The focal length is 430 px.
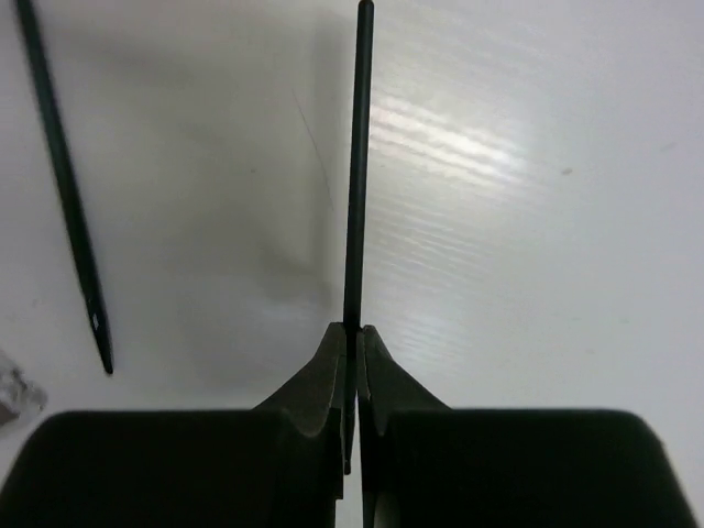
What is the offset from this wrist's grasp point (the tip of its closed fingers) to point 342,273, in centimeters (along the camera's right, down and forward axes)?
(-0.4, -2.0, 2.2)

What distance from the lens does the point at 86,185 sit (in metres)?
0.150

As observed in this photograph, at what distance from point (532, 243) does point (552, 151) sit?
3.6 centimetres

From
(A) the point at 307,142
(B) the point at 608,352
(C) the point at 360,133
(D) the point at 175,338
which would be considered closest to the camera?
(C) the point at 360,133

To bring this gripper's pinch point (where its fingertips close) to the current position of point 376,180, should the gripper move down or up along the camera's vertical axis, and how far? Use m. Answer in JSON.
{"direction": "up", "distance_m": 0.054}

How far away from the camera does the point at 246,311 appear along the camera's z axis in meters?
0.172

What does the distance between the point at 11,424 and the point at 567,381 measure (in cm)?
23.9

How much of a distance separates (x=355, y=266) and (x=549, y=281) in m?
0.090

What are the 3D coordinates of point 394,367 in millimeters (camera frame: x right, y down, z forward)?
(8, 23, 102)

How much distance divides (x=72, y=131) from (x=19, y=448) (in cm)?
13.7

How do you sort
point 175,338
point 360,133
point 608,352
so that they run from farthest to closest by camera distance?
point 608,352 → point 175,338 → point 360,133

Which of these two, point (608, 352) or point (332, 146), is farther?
point (608, 352)

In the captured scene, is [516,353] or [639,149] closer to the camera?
[639,149]

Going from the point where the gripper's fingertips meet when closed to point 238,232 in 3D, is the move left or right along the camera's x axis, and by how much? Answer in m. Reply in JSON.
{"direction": "left", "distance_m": 0.043}

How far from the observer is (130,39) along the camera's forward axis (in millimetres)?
136

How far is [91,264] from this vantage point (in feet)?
0.519

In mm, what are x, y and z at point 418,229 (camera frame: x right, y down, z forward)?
(23, -15, 167)

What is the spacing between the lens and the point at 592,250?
0.178 metres

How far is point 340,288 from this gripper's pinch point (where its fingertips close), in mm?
28

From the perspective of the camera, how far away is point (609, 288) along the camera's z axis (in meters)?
0.185

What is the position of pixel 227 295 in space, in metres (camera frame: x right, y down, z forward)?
(-0.052, 0.010, 0.169)

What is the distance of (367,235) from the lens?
166mm

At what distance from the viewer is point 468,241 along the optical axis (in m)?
0.171

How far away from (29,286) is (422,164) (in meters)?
0.153

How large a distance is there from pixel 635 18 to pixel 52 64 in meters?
0.195

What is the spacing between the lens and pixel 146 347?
17.3 centimetres

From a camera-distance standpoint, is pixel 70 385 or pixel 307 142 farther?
pixel 70 385
